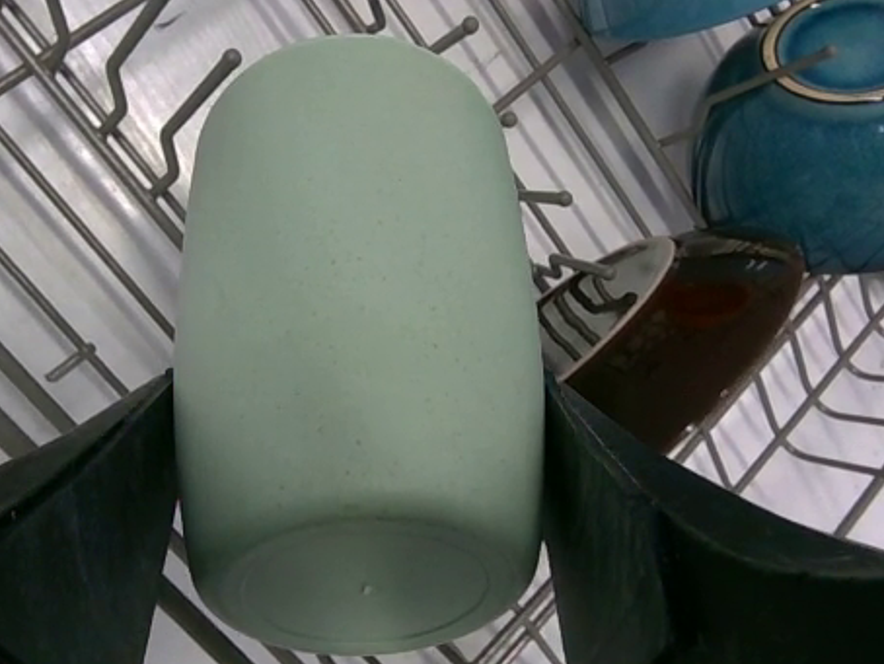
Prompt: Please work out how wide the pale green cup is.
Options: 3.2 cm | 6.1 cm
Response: 6.1 cm

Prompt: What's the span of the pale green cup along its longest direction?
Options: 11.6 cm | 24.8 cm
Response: 11.6 cm

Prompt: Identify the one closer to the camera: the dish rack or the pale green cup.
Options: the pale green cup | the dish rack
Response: the pale green cup

